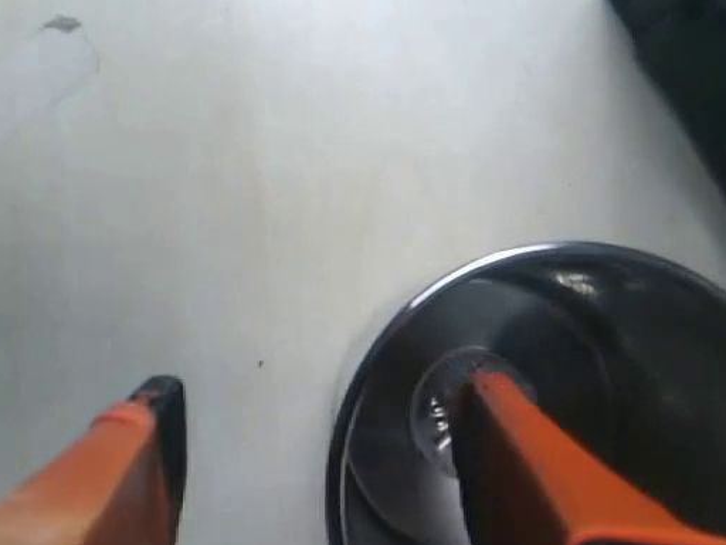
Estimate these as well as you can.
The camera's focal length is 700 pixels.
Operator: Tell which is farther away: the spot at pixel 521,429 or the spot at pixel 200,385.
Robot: the spot at pixel 200,385
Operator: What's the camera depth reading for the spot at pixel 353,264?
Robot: 19.6 centimeters
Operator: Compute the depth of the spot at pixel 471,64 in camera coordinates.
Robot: 20.0 centimeters
